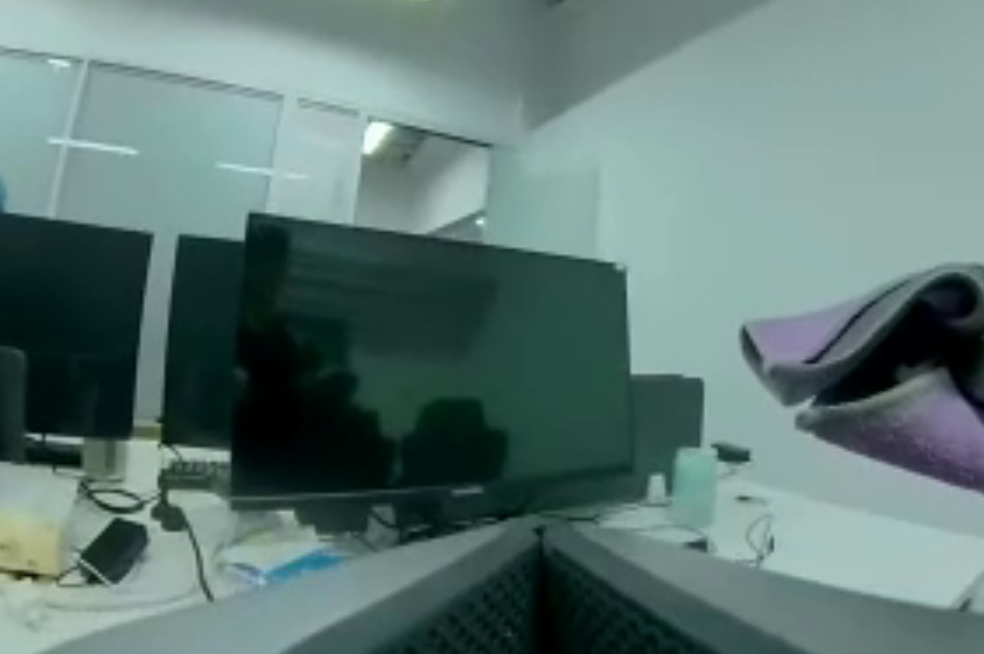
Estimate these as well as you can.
The monitor near [393, 361] measures 37 cm across.
For the cloth near [863, 372] versus the monitor near [393, 361], the deeper object is the monitor.
